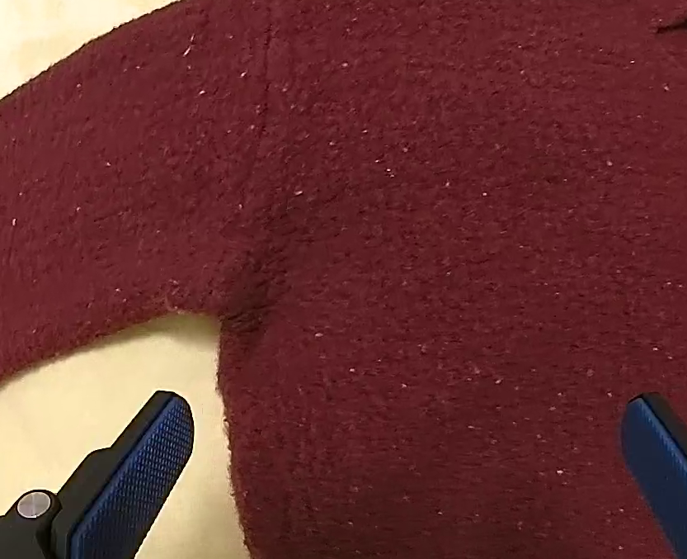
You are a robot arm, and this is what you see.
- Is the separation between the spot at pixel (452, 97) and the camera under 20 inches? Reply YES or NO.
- YES
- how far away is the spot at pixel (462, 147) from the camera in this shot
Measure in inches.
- approx. 8.5 inches
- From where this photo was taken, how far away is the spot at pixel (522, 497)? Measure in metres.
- approx. 0.183 metres
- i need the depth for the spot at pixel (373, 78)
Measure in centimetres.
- approx. 22.5 centimetres
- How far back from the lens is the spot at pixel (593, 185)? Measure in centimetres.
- approx. 20.8 centimetres
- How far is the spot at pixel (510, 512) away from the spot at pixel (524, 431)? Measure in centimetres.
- approx. 3.4 centimetres
